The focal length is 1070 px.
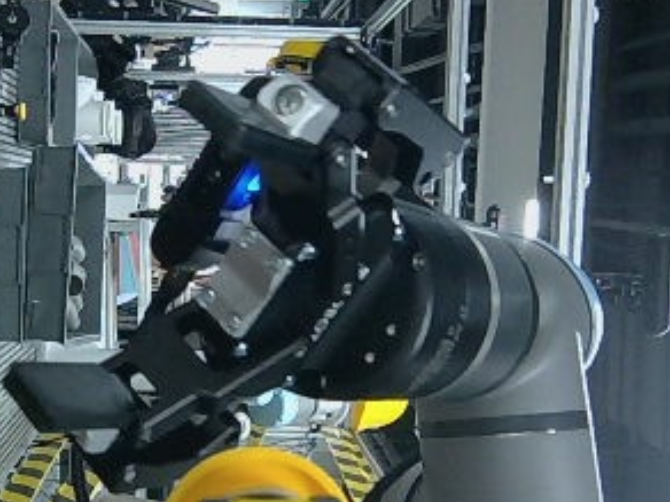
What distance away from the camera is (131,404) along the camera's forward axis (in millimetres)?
332

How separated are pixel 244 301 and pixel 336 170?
0.164 ft

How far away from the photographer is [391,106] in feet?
1.068

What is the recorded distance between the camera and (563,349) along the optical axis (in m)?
0.465

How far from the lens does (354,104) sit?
317 mm

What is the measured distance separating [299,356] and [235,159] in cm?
8.7

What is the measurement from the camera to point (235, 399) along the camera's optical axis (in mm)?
333

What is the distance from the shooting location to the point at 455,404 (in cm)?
46.3

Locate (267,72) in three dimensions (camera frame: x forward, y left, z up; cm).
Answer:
(34.9, 2.2, 5.8)

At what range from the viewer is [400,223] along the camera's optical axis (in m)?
0.362

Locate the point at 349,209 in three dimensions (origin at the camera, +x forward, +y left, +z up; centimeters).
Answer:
(33.4, -0.4, 1.3)

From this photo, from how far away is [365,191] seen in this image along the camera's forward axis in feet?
1.129

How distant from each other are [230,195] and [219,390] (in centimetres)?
10.5

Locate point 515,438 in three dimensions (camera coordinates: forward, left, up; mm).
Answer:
(456, -74, -78)

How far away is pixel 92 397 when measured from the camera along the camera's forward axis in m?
0.332
